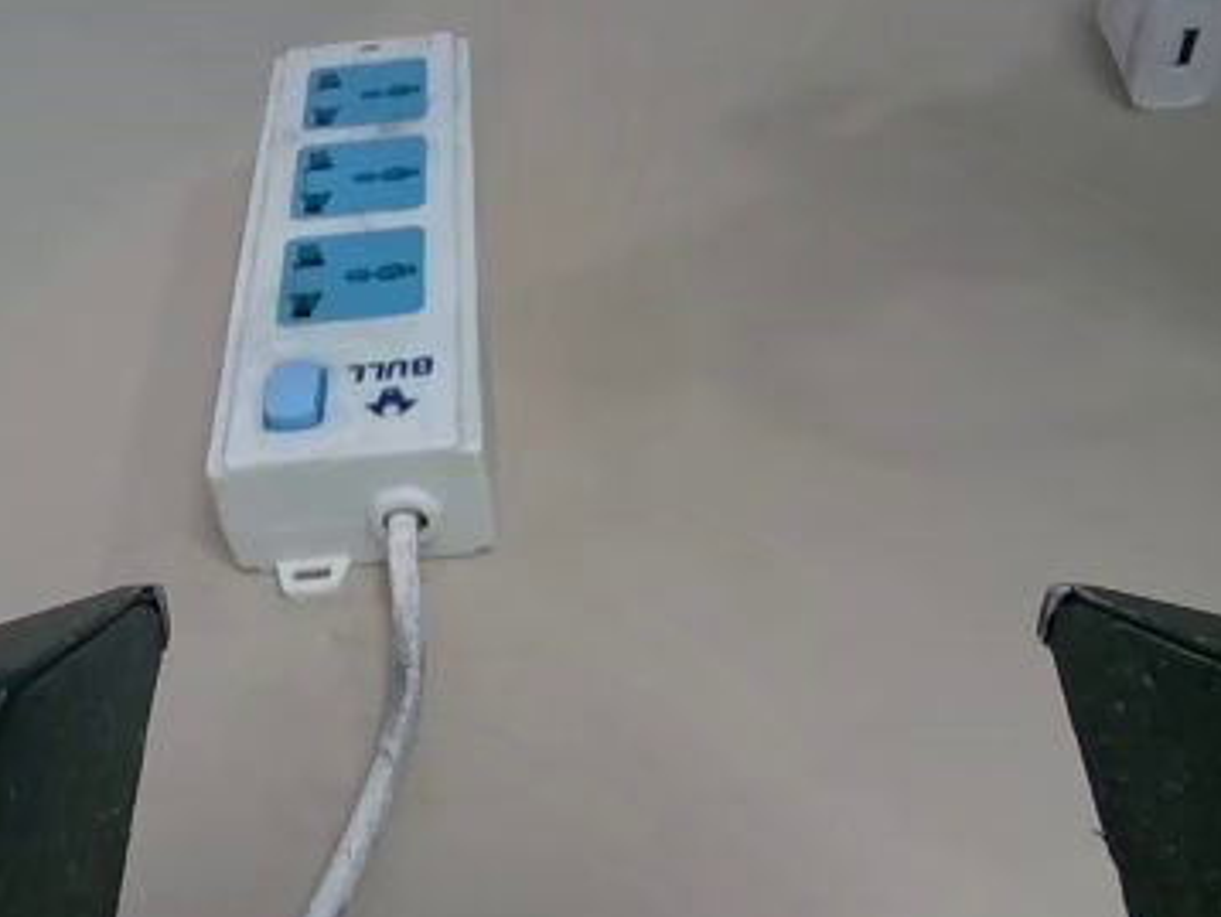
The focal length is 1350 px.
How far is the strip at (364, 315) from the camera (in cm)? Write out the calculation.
Actual size ≈ 5.7 cm
Endpoints: (227, 324), (479, 308)
Size in the image = √((479 - 227)² + (324 - 308)²) = 253 px
Distance from the camera = focal length × actual size / size in the image = 1350 × 5.7 / 253 = 30.4 cm
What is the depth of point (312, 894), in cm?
25.1
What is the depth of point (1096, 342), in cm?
32.9
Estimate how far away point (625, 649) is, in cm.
28.4
